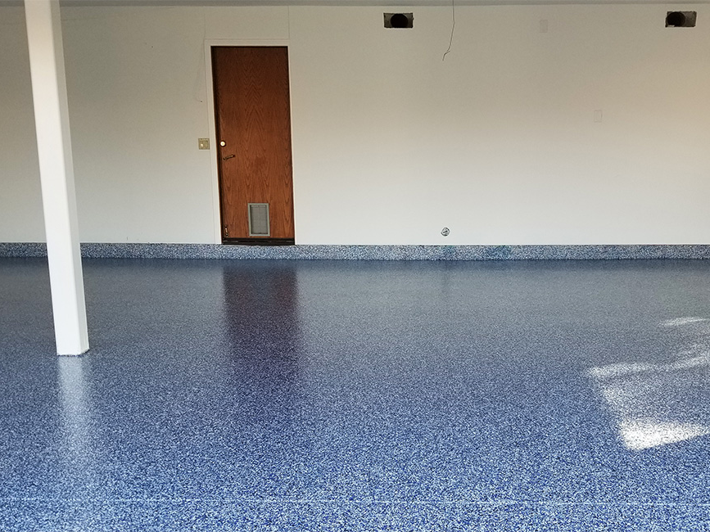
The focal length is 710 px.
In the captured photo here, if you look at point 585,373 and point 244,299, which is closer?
point 585,373

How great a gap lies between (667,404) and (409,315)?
87.3 inches

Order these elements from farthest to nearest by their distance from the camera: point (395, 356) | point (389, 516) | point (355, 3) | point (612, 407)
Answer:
point (355, 3), point (395, 356), point (612, 407), point (389, 516)

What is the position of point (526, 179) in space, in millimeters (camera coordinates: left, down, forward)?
(-1849, -928, 7550)

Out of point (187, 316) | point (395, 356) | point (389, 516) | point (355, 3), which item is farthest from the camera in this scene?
point (355, 3)

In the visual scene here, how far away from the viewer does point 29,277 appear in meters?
6.94

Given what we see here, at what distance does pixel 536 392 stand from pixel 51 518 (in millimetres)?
2402

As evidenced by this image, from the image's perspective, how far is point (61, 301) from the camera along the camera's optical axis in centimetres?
447

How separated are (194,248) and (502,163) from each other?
3.51 meters

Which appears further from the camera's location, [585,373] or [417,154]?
[417,154]

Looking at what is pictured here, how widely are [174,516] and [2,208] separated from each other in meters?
6.51

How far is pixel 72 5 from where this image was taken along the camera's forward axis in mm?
7371

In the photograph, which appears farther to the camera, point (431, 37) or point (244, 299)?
point (431, 37)

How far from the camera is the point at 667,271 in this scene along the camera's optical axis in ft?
22.9

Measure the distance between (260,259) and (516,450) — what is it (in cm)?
514

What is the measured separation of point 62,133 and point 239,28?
3633 millimetres

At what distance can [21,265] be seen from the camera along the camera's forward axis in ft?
24.8

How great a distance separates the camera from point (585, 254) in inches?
301

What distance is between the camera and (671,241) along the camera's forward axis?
760 centimetres

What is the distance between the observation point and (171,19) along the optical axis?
747cm

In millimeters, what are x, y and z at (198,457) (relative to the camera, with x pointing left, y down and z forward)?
(674, 829, 3074)

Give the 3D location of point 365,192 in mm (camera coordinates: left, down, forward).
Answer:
(-118, -796, 7680)

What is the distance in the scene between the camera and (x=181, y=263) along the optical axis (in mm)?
7672
